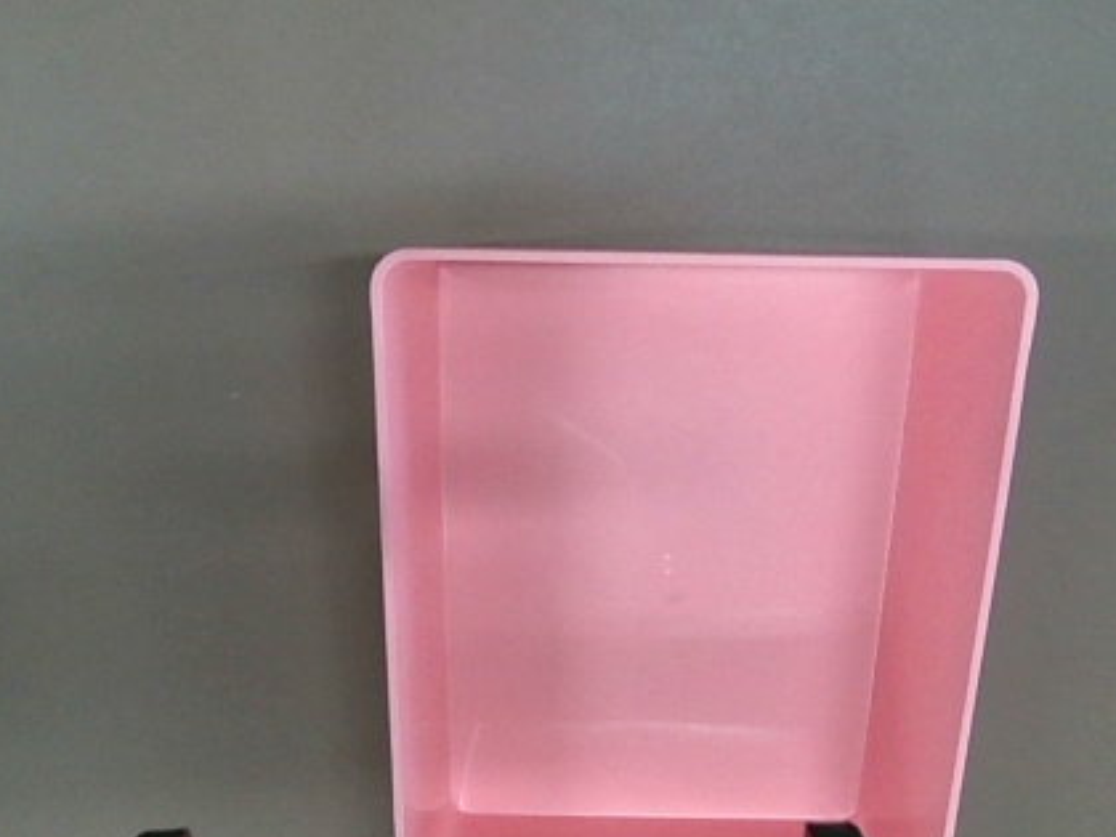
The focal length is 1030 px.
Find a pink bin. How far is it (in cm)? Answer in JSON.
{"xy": [697, 490], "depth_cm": 49.7}
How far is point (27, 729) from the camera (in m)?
0.539
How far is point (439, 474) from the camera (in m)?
0.496
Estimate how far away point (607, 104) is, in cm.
44.5
